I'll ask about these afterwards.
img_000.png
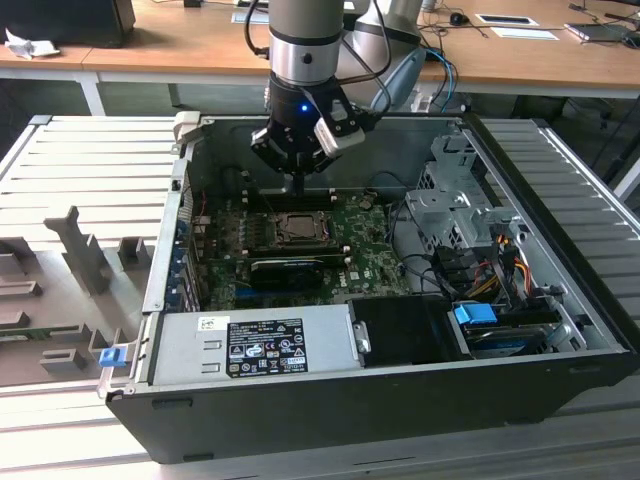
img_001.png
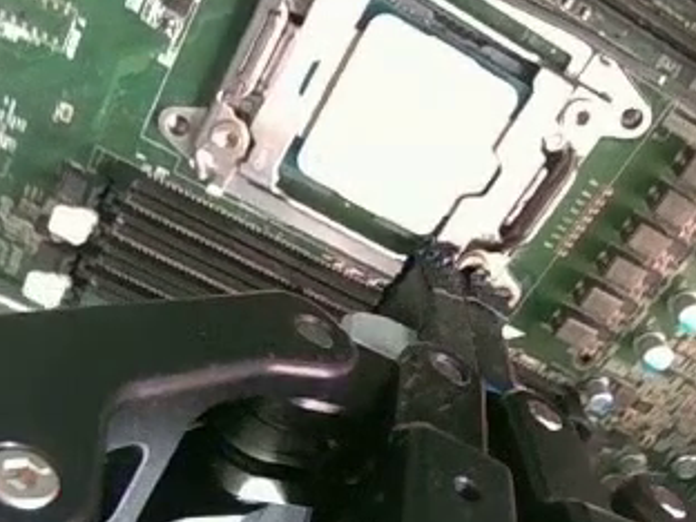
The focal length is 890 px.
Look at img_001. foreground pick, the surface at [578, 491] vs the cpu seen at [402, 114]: the surface at [578, 491]
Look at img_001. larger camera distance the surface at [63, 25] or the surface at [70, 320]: the surface at [63, 25]
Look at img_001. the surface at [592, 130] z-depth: 21.2cm
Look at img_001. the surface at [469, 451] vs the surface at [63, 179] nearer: the surface at [469, 451]
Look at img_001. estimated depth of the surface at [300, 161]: 21.5cm
